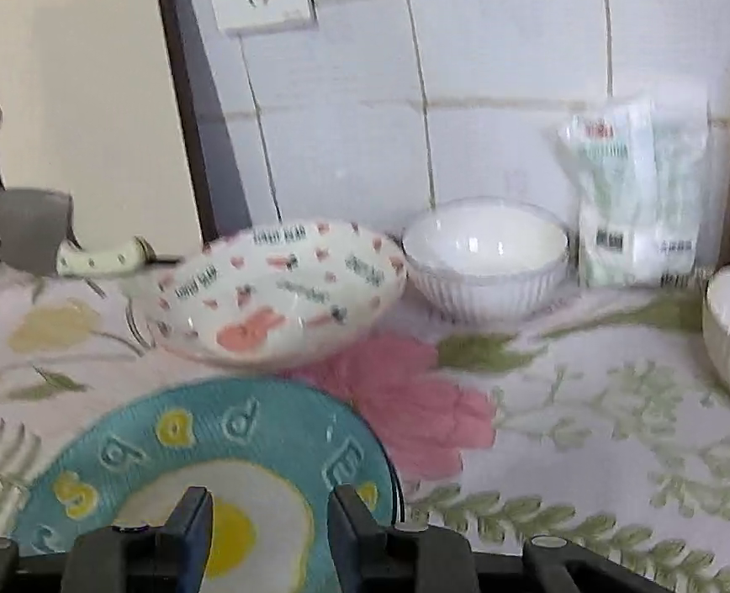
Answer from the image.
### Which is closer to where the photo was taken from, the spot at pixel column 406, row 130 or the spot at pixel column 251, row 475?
the spot at pixel column 251, row 475

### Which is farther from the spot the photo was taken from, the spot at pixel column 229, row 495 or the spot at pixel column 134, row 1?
the spot at pixel column 134, row 1

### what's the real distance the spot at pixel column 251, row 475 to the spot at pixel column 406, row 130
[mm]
316 millimetres

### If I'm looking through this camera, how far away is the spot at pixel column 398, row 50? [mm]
475 millimetres

